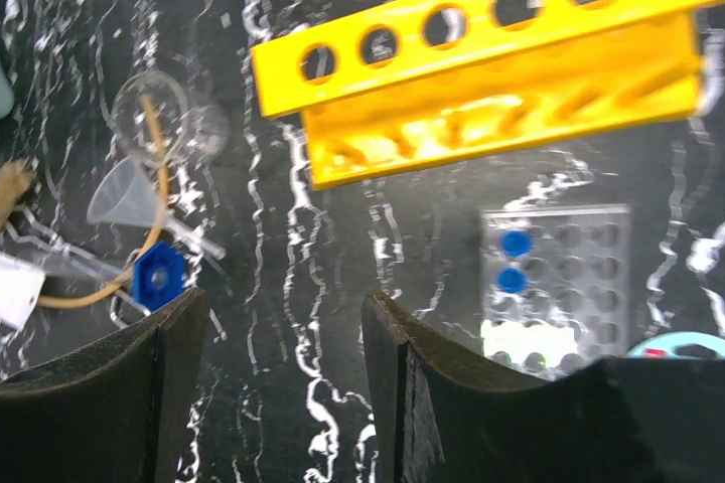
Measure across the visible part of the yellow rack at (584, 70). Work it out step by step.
Actual size ~ 24.6 cm
Edges: (263, 113), (693, 28)
Apparent size = sqrt((693 - 263)**2 + (113 - 28)**2) = 438 px
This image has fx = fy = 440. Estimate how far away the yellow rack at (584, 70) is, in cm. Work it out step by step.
Distance = focal length * actual size / apparent size = 440 * 24.6 / 438 = 24.7 cm
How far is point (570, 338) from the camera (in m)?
0.281
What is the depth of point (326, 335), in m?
0.337
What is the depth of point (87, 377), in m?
0.071
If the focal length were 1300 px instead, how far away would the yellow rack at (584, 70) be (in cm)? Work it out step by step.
Distance = focal length * actual size / apparent size = 1300 * 24.6 / 438 = 73.0 cm
